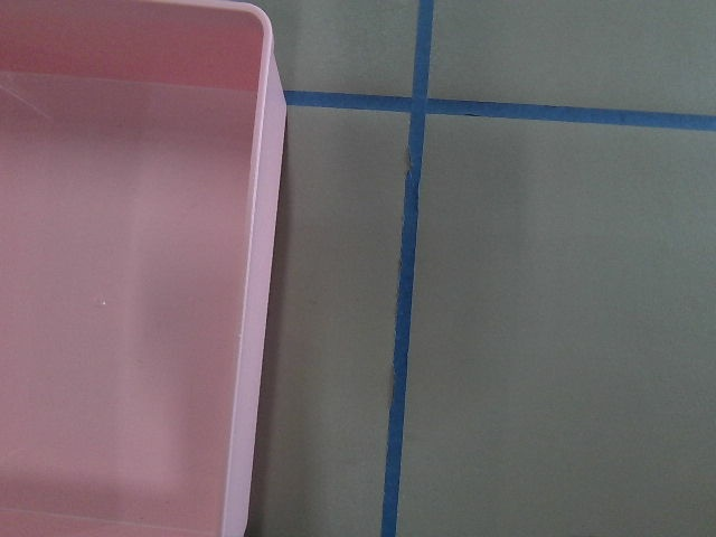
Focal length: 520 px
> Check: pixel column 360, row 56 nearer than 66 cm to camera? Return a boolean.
true
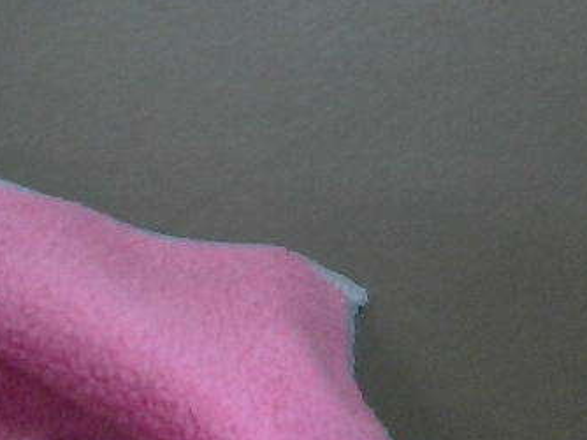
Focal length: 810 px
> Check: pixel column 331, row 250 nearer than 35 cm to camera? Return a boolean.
true
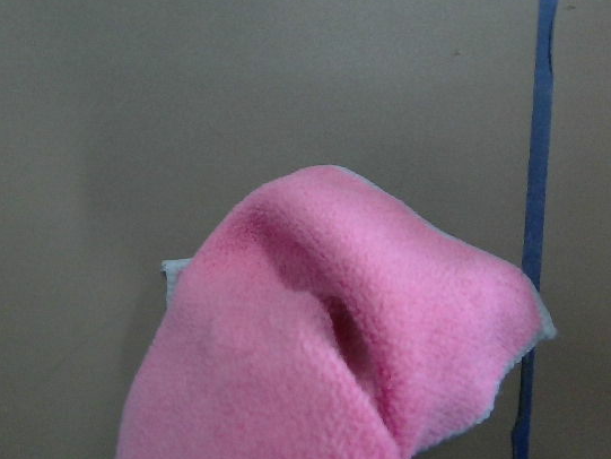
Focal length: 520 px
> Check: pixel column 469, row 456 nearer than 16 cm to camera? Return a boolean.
false
